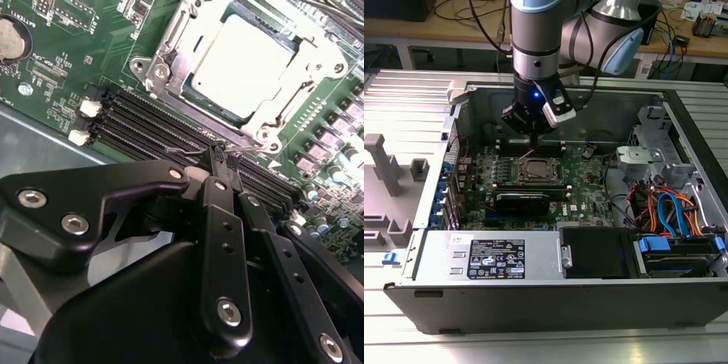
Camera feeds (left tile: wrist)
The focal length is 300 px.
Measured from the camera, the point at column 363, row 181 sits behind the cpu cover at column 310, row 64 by 0.04 meters.
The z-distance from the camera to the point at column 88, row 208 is 0.08 meters.
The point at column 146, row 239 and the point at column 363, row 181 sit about 0.16 meters from each other.
